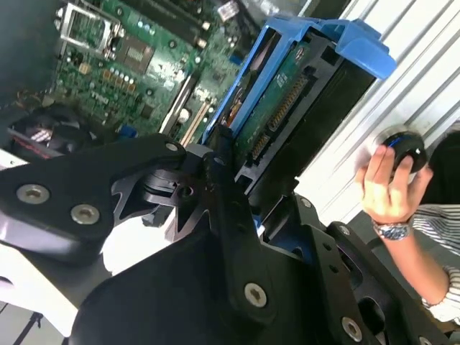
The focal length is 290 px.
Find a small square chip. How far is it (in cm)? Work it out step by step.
Location: (134, 54)
Edge pixels: (121, 47), (149, 61)
Apparent size = √((149 − 121)² + (61 − 47)²) = 31 px
Real size ≈ 4.0 cm
Depth = focal length × real size ÷ apparent size = 290 × 4.0 ÷ 31 = 37.4 cm
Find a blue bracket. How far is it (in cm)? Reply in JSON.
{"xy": [356, 41], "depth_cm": 9.3}
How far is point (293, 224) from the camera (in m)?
0.12
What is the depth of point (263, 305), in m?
0.06
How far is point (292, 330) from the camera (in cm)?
6.6
